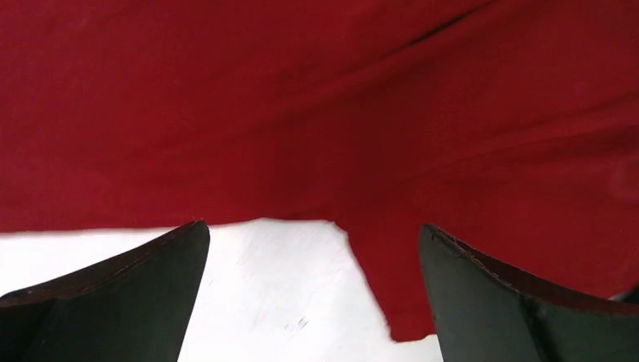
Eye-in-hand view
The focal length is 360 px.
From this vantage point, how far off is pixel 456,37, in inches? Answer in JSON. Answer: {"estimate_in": 7.1}
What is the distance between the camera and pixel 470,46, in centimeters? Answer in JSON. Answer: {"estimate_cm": 18.8}
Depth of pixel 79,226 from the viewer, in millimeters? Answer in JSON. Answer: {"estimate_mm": 236}
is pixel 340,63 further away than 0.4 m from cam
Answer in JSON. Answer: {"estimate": false}
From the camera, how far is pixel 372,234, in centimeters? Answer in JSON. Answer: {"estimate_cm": 22.6}
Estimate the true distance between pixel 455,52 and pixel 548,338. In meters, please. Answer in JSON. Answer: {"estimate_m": 0.164}
